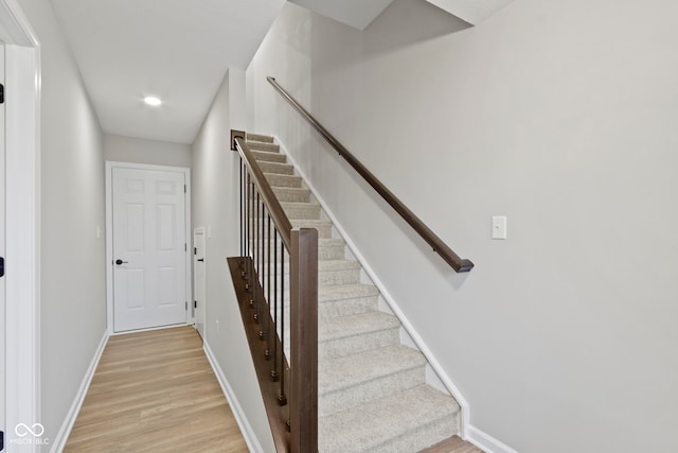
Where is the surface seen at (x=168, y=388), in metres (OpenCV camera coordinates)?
(-1.36, 1.30, 2.60)

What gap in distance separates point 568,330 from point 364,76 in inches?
84.6

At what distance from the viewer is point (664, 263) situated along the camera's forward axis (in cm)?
111

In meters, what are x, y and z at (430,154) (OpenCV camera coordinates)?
(0.55, -0.44, 1.96)

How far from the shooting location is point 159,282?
4.16 metres

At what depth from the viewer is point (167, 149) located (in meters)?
4.23

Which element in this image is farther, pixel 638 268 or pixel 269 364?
pixel 269 364

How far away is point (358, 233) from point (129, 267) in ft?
10.2

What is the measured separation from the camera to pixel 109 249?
12.6 ft

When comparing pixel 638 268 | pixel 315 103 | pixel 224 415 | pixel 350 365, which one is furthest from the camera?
pixel 315 103

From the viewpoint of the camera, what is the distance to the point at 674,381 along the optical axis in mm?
1095

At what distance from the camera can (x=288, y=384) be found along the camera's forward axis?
4.85 feet

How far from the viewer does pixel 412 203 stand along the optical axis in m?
2.08

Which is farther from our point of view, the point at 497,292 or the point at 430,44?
the point at 430,44

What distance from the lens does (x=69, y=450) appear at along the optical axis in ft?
6.13

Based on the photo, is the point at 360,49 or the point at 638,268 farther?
the point at 360,49

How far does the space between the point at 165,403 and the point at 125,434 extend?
0.36 m

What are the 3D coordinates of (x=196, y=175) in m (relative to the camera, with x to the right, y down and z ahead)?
(-1.73, -0.62, 3.95)

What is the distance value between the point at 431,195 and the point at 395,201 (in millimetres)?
245

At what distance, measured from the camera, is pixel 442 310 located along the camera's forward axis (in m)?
1.88

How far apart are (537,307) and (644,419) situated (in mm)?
485

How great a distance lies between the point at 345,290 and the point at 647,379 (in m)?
1.56

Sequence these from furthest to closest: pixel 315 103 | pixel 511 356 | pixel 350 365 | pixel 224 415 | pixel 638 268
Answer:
pixel 315 103
pixel 224 415
pixel 350 365
pixel 511 356
pixel 638 268
